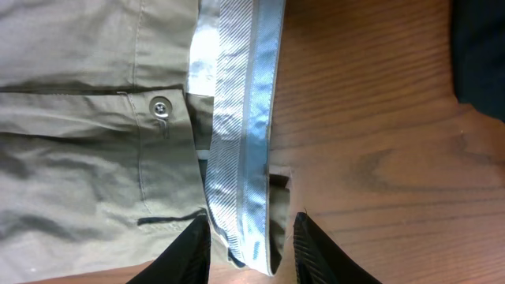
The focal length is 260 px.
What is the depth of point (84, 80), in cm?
17.4
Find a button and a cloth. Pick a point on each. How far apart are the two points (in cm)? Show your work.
Button: at (160, 106), depth ~ 17.5 cm
Cloth: at (106, 127), depth ~ 18.3 cm
Offset in the image plane ~ 4.5 cm
Depth offset = 18.3 - 17.5 = 0.8 cm
Straight-line distance = sqrt(offset in the image plane**2 + depth offset**2) = sqrt(4.5**2 + 0.8**2) = 4.6 cm
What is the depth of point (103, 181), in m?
0.191
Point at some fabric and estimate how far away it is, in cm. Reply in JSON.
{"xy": [477, 39], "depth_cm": 16.1}
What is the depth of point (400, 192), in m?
0.217
